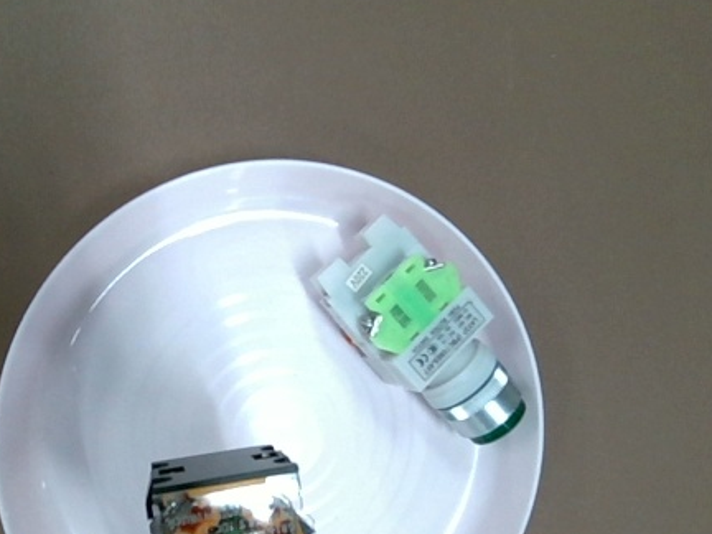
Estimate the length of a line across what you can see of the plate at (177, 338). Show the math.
Physical size ≈ 18.0 cm
Opposite edges: (3, 371), (541, 423)
Apparent size = √((541 − 3)² + (423 − 371)²) = 541 px
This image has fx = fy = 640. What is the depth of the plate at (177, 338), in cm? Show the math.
Depth = focal length × physical size ÷ apparent size = 640 × 18.0 ÷ 541 = 21.3 cm
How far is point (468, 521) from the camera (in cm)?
23.6
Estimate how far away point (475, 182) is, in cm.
23.7
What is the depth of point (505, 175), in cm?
23.9
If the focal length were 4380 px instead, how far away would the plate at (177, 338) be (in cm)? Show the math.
Depth = focal length × physical size ÷ apparent size = 4380 × 18.0 ÷ 541 = 145.7 cm
